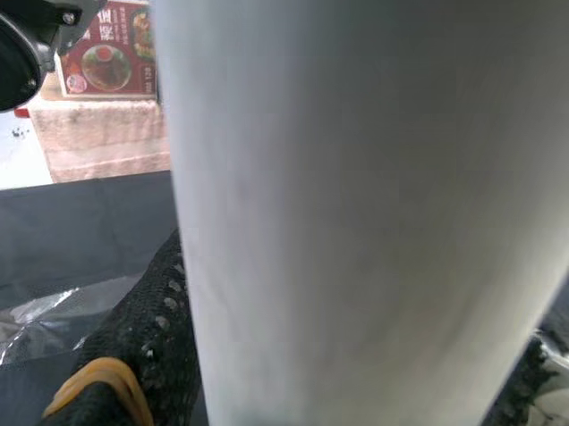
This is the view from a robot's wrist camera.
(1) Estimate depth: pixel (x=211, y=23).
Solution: Around 0.046 m
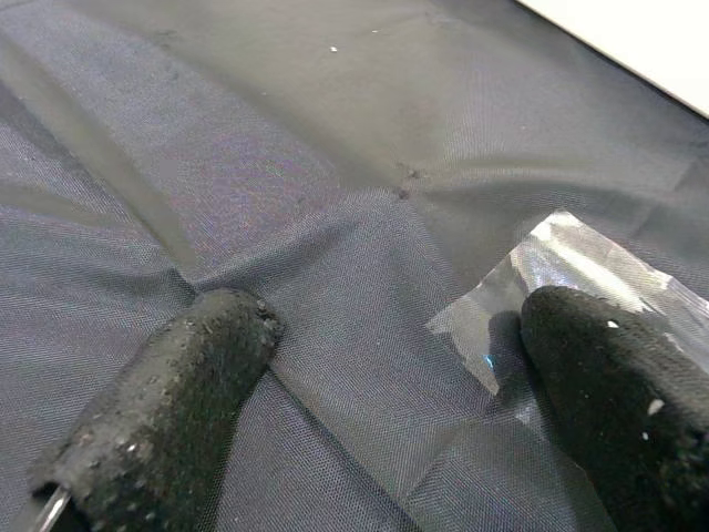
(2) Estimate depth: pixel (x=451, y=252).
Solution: Around 0.119 m
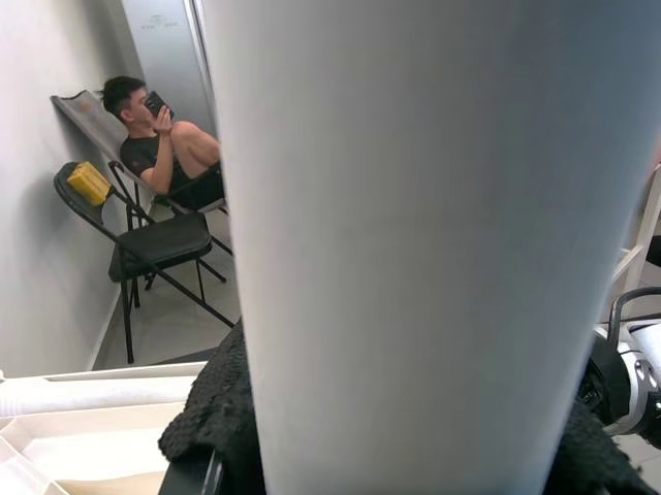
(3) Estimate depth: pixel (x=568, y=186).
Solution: Around 0.045 m
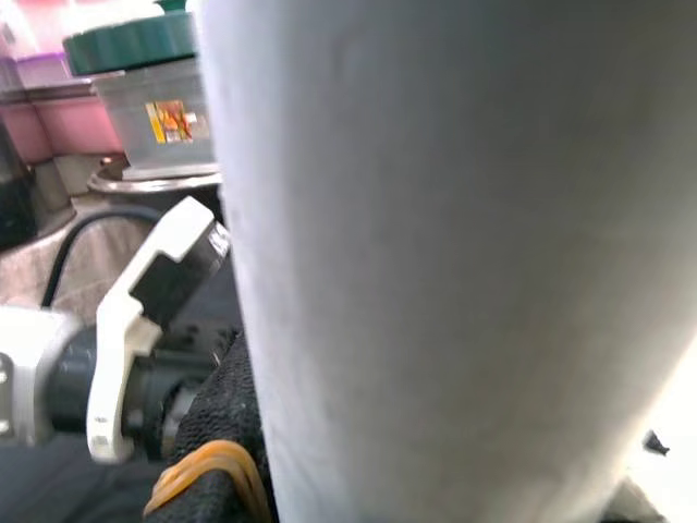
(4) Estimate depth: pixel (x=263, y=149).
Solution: Around 0.047 m
